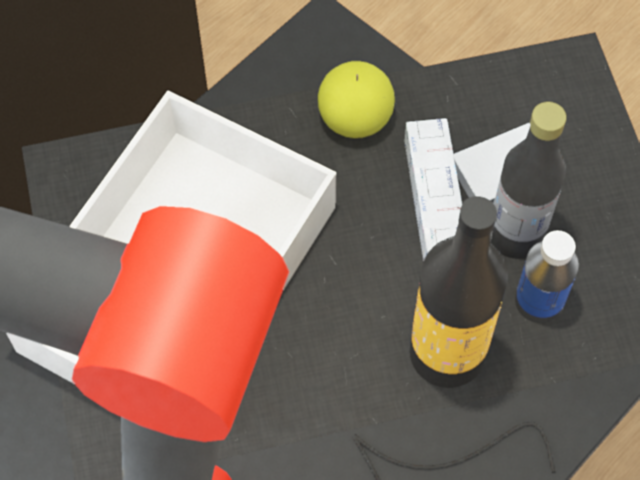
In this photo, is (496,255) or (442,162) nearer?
(496,255)

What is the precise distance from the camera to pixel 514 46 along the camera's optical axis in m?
2.565

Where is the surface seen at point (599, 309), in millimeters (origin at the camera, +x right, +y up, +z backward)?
(285, -71, -1373)

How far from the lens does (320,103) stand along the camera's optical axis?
142.9 centimetres

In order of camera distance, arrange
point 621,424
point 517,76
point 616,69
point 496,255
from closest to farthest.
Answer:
point 496,255 < point 517,76 < point 621,424 < point 616,69

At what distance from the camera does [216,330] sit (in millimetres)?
673

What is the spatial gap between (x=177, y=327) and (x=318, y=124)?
2.716ft

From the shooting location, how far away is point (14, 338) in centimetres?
131.1

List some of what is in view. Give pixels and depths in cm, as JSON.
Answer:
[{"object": "box", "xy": [433, 180], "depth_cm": 139.6}]

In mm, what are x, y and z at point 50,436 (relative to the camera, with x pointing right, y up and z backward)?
(-263, -192, -1314)

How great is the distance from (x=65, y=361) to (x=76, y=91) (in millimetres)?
593

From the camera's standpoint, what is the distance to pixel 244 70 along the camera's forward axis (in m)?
1.505

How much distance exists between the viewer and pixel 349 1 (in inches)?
102.87

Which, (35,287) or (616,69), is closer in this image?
(35,287)

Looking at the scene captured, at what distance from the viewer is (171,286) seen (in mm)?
675

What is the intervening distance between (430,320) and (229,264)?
0.552 m

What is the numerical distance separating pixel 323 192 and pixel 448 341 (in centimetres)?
21.7

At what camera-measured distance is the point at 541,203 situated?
1292 millimetres
